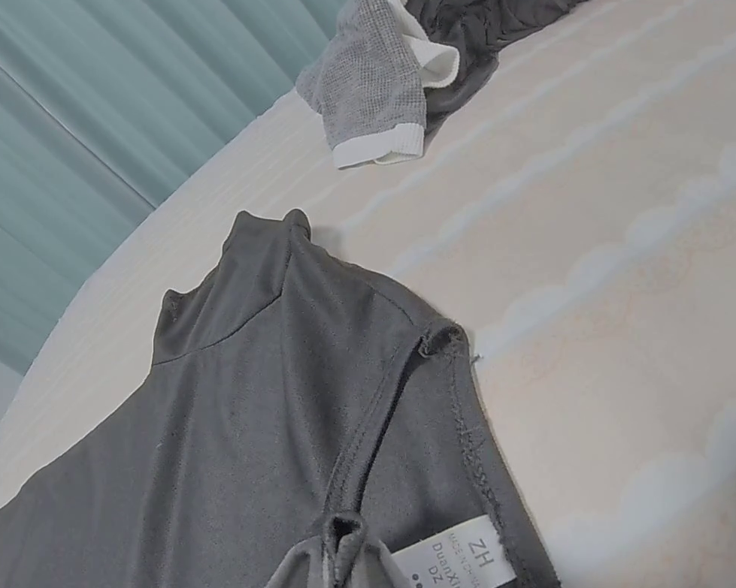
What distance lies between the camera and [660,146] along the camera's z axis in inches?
6.17

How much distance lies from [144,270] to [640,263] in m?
0.69

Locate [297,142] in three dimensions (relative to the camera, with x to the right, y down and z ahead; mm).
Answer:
(-97, -217, 537)

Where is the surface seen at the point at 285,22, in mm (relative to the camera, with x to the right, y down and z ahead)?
(-279, -1006, 1276)

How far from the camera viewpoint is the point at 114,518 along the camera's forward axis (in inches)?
7.52

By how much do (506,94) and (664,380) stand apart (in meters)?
0.25

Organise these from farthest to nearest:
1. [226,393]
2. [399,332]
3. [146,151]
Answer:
[146,151], [226,393], [399,332]

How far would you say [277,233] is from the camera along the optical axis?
0.869ft

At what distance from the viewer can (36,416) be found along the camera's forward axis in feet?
1.74

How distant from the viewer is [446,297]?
17.2 centimetres

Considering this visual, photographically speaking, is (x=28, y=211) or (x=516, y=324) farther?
(x=28, y=211)

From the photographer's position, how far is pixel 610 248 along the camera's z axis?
140 mm

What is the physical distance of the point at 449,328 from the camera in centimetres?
14.8

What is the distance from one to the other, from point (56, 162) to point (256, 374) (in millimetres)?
1835

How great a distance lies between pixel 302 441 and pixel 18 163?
2021 millimetres

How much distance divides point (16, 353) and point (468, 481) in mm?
2850

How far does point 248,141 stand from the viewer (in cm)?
88.7

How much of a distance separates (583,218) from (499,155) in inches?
3.29

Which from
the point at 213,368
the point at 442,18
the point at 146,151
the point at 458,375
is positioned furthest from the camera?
the point at 146,151

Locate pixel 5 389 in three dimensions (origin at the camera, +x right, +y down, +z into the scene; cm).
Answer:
(-224.0, 53.5, 176.2)

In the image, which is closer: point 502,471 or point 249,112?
point 502,471

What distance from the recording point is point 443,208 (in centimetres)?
22.0
